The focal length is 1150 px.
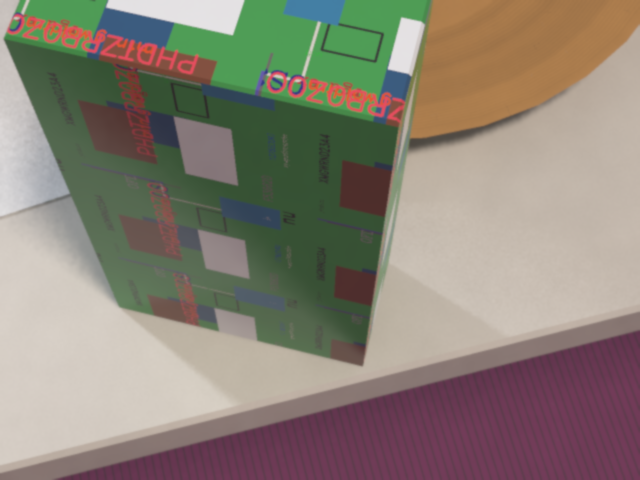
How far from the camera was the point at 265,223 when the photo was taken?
0.303m

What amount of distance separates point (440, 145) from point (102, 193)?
15.7cm

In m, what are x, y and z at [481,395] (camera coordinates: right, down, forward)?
(0.173, 0.167, 1.238)

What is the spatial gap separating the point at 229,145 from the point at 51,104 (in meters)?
0.043

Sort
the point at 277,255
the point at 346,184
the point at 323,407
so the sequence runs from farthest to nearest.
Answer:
the point at 323,407
the point at 277,255
the point at 346,184

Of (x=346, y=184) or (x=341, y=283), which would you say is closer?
(x=346, y=184)

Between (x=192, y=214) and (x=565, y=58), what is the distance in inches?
6.94

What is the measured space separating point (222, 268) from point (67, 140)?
7.2 cm

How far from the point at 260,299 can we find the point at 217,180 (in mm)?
79

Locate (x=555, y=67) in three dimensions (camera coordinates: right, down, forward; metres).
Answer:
(0.085, -0.063, 0.418)

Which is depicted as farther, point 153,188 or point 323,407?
point 323,407

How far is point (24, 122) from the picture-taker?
1.408 ft

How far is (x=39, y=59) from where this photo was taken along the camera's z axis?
0.252 meters

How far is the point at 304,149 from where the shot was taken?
260 millimetres

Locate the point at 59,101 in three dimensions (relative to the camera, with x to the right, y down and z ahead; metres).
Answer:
(-0.061, -0.032, 0.268)

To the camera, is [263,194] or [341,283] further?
[341,283]

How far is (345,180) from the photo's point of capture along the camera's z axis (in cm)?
26.9

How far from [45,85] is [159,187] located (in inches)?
1.85

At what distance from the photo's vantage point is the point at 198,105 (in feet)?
0.831

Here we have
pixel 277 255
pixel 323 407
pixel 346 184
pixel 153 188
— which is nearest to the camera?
pixel 346 184

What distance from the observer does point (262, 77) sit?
244 millimetres

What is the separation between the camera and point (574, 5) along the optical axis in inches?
17.18

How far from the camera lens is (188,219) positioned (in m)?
0.313
